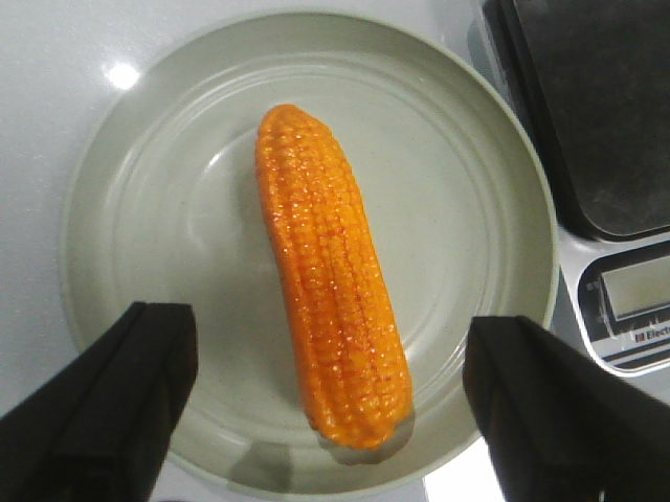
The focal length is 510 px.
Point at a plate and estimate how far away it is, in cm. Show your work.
Position in the image: (163, 222)
Edge pixels: (177, 460), (433, 46)
Size in pixels = √((433 - 177)² + (460 - 46)²) = 487 px
True size ≈ 19.6 cm
Distance from the camera = focal length · true size / size in pixels = 510 · 19.6 / 487 = 20.5 cm
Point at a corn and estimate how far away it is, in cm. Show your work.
Position in the image: (354, 381)
Edge pixels: (297, 108), (368, 447)
Size in pixels = √((368 - 297)² + (447 - 108)²) = 346 px
True size ≈ 13.2 cm
Distance from the camera = focal length · true size / size in pixels = 510 · 13.2 / 346 = 19.5 cm
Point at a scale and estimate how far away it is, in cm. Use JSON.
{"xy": [584, 75], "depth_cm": 22.7}
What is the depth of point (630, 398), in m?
0.08
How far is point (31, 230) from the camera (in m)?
0.22
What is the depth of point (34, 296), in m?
0.21
